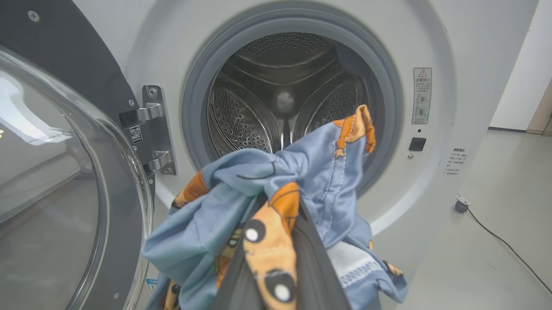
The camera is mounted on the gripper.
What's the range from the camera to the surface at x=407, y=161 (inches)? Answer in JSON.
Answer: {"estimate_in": 13.9}
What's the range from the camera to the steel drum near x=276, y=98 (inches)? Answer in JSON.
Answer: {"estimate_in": 23.6}
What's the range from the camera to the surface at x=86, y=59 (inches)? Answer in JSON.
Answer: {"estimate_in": 7.3}
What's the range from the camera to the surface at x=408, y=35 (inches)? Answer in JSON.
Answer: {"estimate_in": 10.3}
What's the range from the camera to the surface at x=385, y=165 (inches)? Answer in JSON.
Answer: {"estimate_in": 14.0}
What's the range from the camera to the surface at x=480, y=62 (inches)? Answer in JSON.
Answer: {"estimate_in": 10.6}
